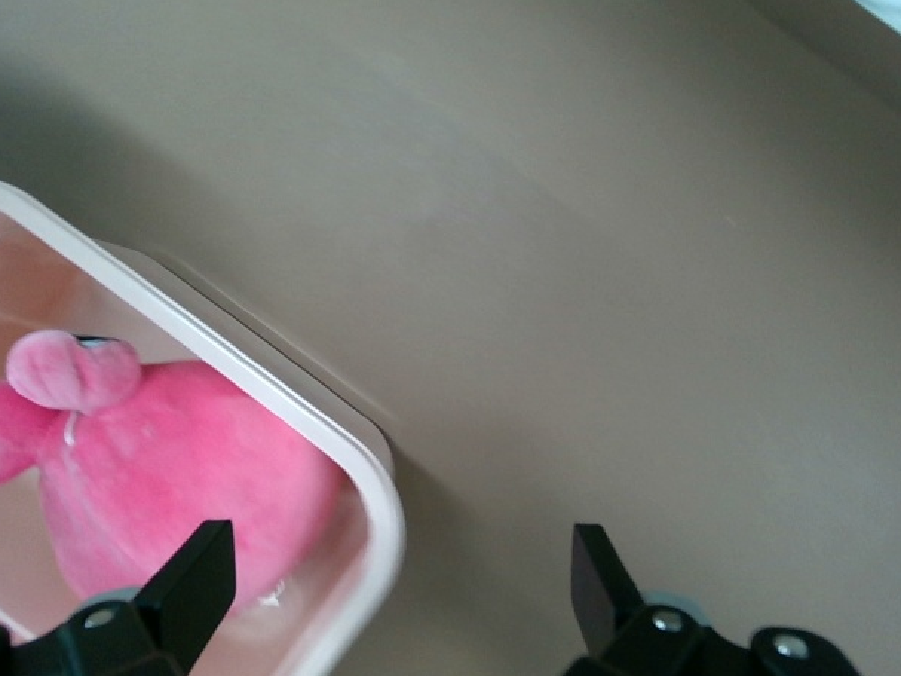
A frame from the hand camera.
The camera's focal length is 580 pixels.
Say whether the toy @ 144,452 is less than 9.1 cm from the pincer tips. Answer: No.
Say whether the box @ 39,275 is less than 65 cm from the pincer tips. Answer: Yes.
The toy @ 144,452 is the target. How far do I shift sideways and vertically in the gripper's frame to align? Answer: Left 15.1 cm and down 2.3 cm.
